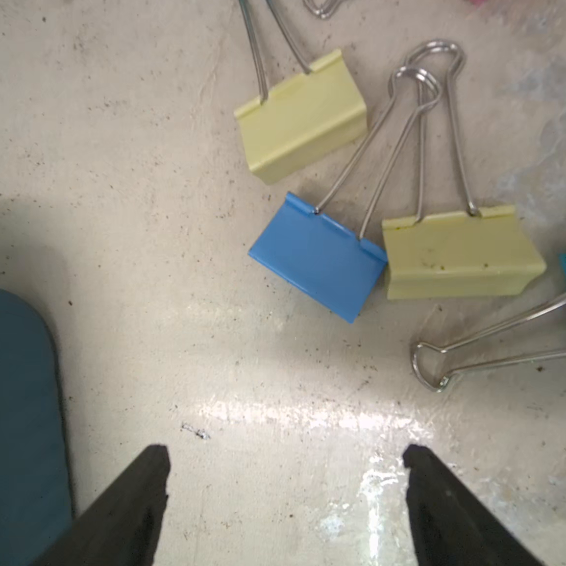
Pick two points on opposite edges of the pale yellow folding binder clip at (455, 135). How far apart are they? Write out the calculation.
True span ~ 9.9 cm
Opposite edges: (448, 41), (467, 296)
Span in the image = sqrt((467 - 448)**2 + (296 - 41)**2) = 256 px
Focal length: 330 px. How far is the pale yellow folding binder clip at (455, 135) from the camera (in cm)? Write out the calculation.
Depth = focal length * true span / span in the image = 330 * 9.9 / 256 = 12.8 cm
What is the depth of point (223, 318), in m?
0.169
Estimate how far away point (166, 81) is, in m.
0.169
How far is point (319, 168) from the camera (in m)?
0.155
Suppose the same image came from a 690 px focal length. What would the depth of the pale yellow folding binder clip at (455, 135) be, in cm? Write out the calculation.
Depth = focal length * true span / span in the image = 690 * 9.9 / 256 = 26.7 cm
